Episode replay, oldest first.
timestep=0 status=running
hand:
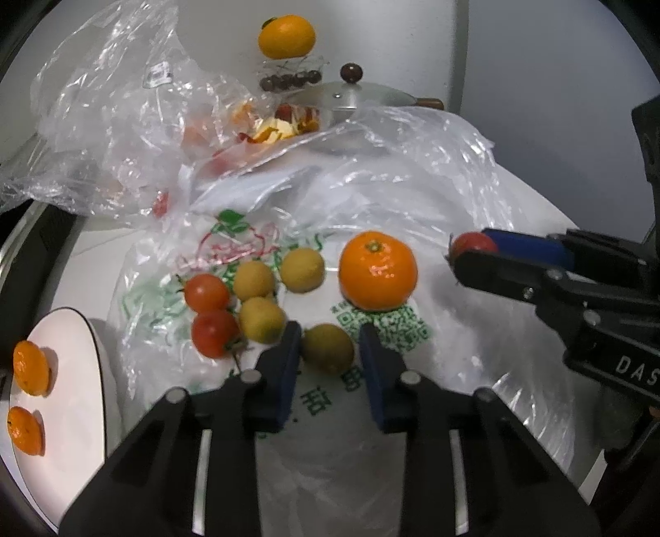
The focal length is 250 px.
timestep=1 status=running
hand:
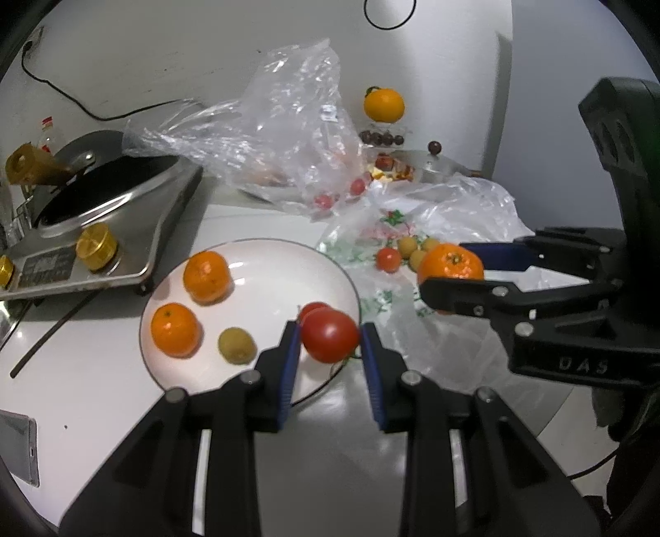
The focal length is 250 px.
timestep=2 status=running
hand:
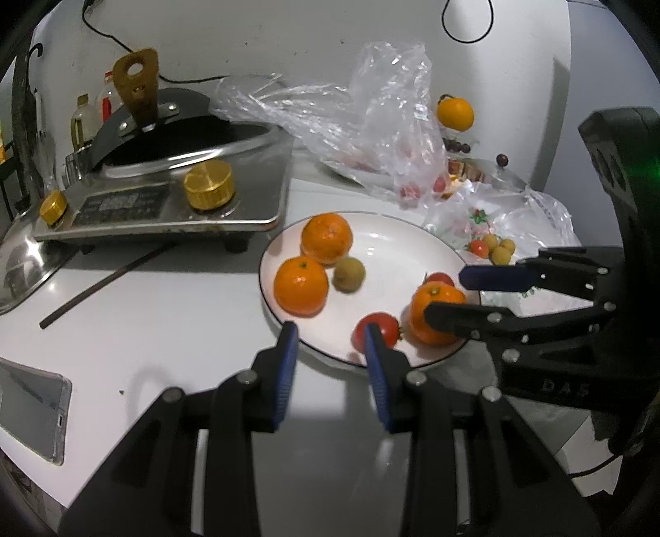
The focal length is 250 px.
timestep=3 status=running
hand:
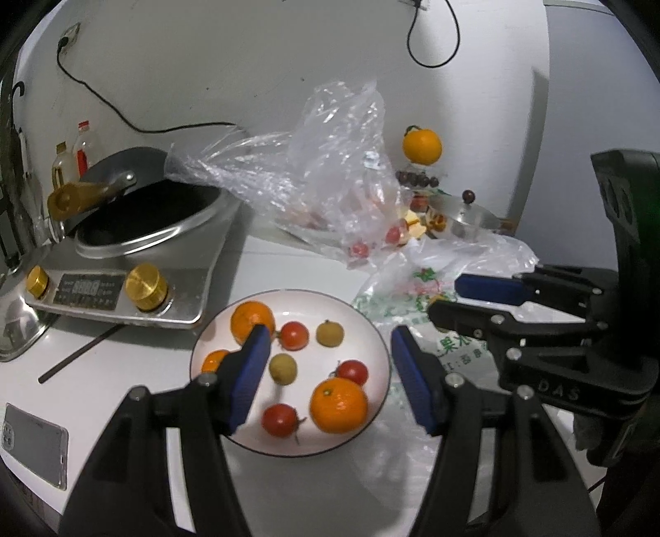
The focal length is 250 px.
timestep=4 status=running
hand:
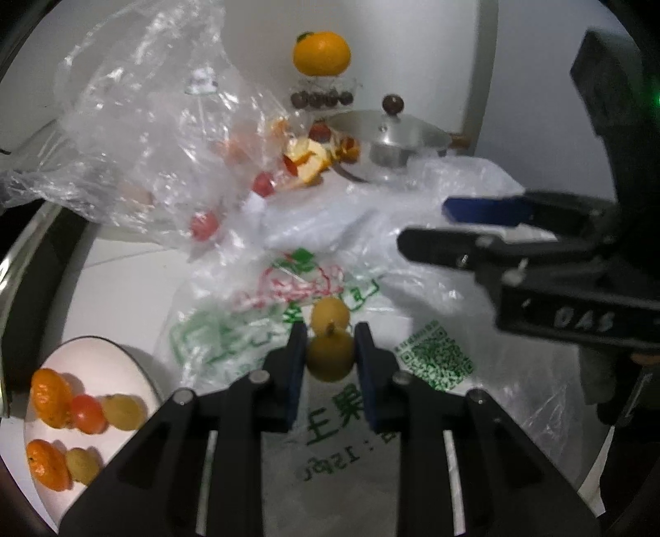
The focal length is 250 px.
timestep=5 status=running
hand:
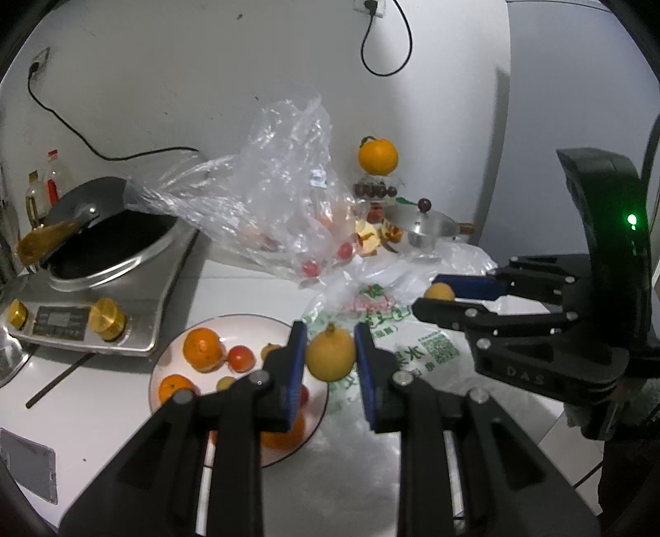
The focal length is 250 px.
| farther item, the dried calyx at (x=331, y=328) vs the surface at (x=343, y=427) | surface at (x=343, y=427) |
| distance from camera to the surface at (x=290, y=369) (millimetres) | 86 |
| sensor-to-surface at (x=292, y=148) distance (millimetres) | 328 |
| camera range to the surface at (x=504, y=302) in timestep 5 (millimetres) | 377 |
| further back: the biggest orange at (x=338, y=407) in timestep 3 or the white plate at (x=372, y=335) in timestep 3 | white plate |
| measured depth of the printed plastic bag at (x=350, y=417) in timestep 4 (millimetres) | 126 |
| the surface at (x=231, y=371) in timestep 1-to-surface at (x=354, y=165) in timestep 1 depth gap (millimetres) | 213 |
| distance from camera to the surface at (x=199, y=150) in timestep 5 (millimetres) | 509 |
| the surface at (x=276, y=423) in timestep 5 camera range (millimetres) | 65 |
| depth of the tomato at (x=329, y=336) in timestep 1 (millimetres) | 113 |
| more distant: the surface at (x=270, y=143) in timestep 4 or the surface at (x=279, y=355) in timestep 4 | surface at (x=270, y=143) in timestep 4 |
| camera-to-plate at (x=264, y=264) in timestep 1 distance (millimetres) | 245 |
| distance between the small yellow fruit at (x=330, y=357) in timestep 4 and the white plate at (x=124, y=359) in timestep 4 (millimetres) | 126 |
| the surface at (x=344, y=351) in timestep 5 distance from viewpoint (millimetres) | 105 |
